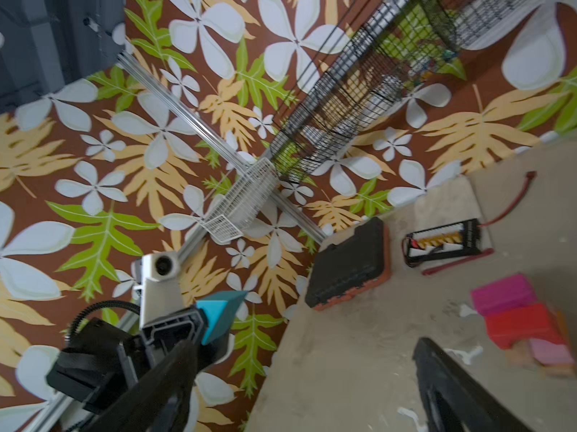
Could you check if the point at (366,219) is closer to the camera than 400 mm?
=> No
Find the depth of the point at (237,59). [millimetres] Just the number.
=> 662
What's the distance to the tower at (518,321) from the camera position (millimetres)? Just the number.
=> 256
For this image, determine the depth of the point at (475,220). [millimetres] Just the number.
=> 437
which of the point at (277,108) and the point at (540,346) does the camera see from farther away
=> point at (277,108)
